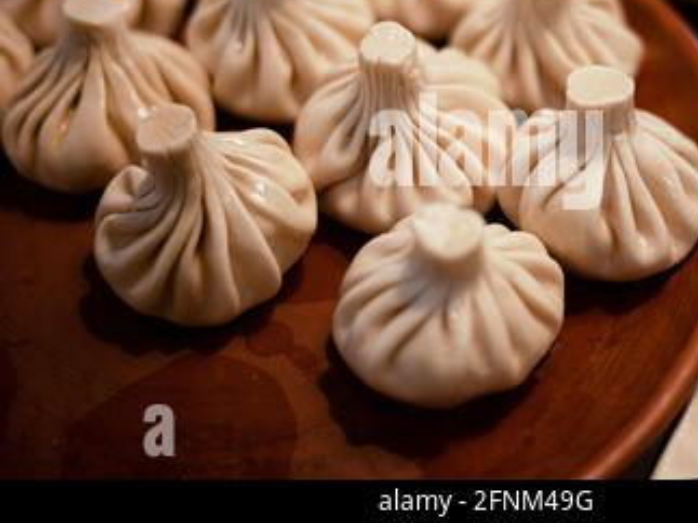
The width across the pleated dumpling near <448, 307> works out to 2.9 inches.
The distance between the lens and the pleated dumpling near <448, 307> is 20.3 inches.
